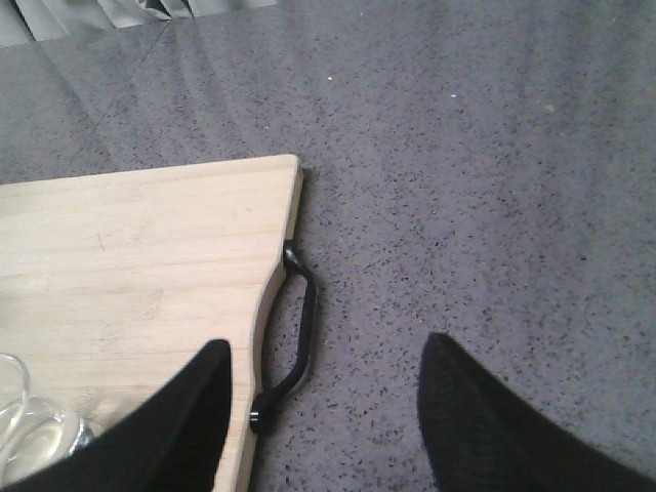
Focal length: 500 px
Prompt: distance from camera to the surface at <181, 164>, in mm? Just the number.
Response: 408

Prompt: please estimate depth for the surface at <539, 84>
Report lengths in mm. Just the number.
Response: 390

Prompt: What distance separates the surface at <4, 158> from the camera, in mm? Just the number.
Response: 471

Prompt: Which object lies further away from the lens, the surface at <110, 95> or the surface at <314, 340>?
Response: surface at <110, 95>

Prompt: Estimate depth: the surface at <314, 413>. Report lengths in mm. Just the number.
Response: 239

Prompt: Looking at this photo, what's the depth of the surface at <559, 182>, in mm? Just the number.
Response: 314

